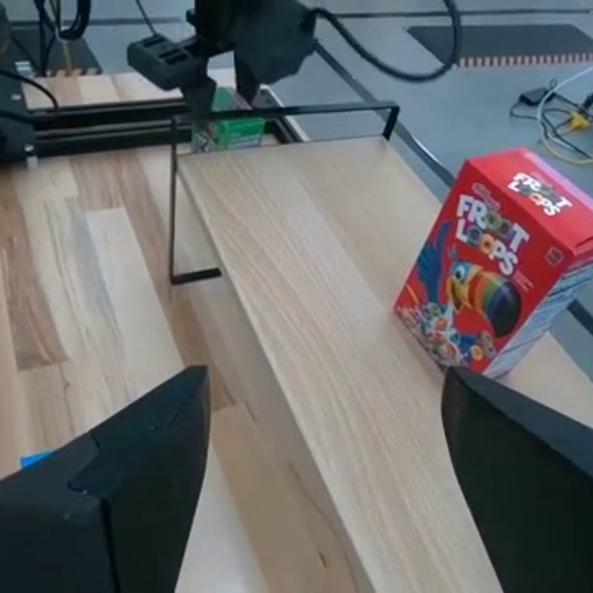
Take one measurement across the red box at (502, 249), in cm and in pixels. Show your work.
Actual size ≈ 12.1 cm
Edges: (422, 342), (565, 178)
Size in the image = √((565 − 422)² + (342 − 178)²) = 218 px
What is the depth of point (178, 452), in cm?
8.2
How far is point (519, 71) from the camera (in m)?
3.094
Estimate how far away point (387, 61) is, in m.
2.908
